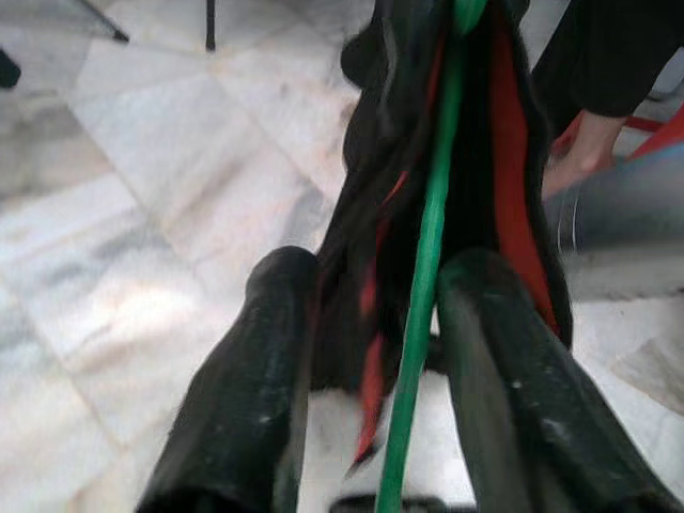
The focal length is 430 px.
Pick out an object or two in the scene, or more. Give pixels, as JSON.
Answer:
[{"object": "green wire", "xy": [428, 267]}]

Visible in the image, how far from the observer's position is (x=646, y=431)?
2.645 ft

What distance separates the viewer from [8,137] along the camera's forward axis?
0.93 m

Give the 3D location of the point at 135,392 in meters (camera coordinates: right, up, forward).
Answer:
(-0.364, -0.228, 0.734)

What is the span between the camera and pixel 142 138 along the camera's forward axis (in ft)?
3.12

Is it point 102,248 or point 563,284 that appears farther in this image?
point 102,248

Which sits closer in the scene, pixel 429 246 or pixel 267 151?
pixel 429 246

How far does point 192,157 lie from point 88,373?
48.3 cm

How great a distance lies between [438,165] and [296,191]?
850 millimetres

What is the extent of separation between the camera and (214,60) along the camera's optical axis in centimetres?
106.5

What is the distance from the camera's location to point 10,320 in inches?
30.20

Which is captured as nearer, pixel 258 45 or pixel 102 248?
pixel 102 248

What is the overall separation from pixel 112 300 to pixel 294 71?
691mm

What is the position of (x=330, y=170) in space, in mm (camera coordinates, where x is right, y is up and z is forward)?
(-35, 200, 960)

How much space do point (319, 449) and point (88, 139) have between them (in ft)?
2.68

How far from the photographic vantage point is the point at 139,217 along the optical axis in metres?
0.87

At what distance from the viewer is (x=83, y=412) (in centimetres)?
71.4

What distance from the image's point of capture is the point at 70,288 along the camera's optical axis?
0.80 meters
